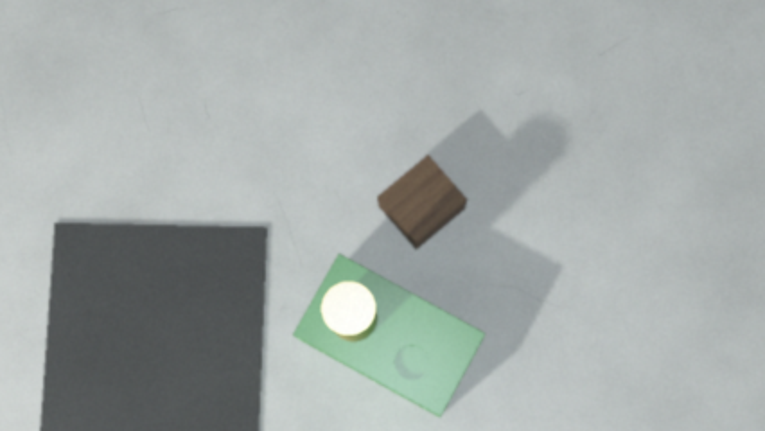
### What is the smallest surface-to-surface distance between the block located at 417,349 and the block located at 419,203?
0.023 m

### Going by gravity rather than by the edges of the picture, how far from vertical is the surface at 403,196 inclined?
90 deg

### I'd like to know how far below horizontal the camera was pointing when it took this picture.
79 deg

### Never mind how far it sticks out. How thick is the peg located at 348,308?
0.022 m

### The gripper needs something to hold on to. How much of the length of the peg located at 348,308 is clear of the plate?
0.043 m

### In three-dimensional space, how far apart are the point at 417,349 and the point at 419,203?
0.070 m

